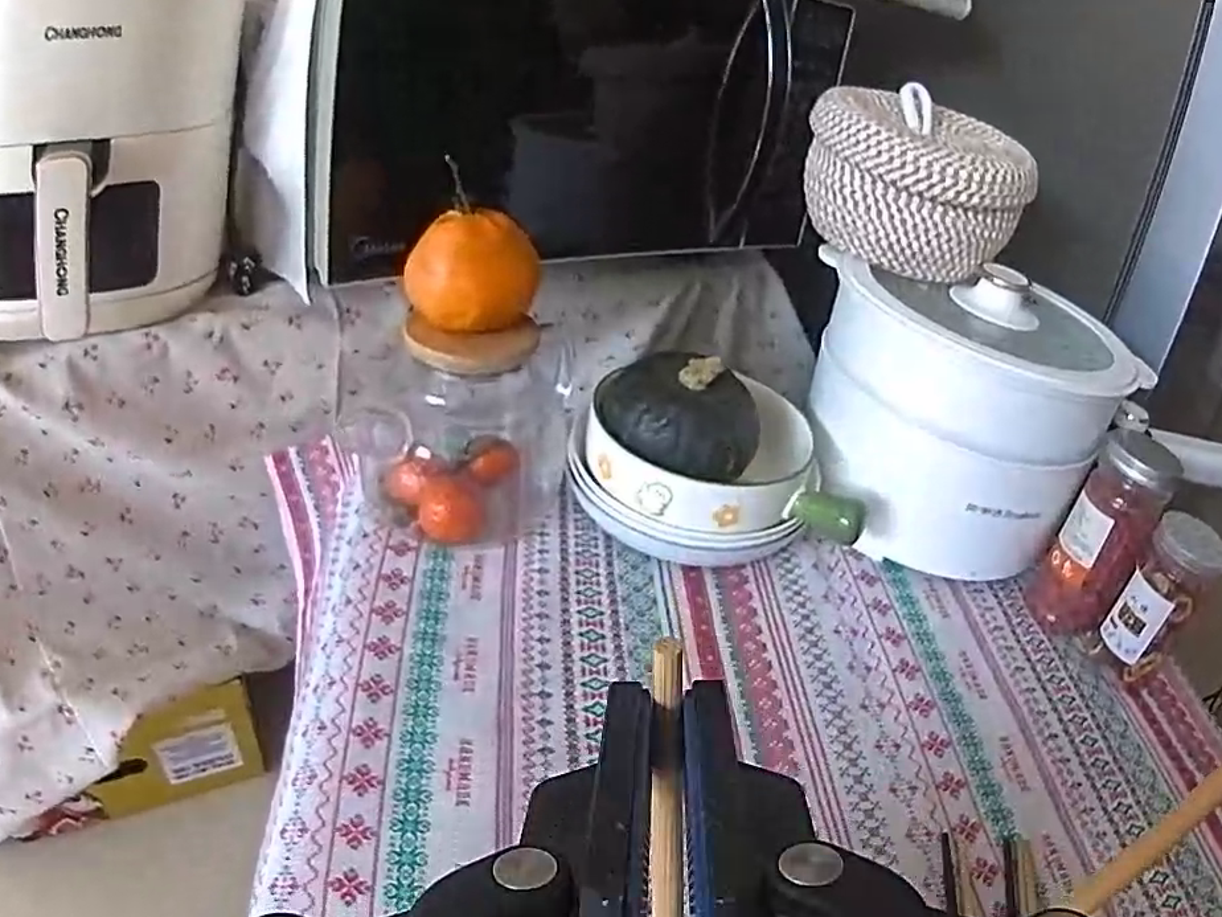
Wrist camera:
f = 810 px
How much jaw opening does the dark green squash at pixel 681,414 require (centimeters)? 7.5
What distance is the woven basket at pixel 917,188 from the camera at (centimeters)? 47.8
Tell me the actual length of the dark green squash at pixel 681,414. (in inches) 4.2
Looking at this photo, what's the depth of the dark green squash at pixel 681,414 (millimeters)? 492
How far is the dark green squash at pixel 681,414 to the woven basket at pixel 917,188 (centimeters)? 21.3
